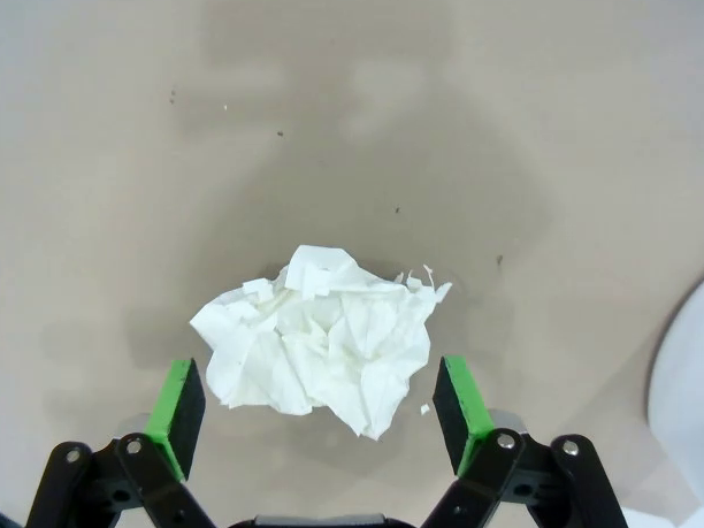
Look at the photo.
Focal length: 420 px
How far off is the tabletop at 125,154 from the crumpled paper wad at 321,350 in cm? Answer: 9.1 centimeters.
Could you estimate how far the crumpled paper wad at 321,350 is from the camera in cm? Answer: 12.3 centimeters.
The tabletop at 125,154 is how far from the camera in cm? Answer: 12.3 centimeters.
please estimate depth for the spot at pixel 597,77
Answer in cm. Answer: 12.1 centimeters.
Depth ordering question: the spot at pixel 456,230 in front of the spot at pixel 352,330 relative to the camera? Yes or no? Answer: No.
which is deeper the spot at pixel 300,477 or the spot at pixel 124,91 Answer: The spot at pixel 300,477.
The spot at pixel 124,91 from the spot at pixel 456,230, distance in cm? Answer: 12.1 centimeters.
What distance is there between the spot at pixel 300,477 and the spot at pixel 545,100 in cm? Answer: 19.6 centimeters.
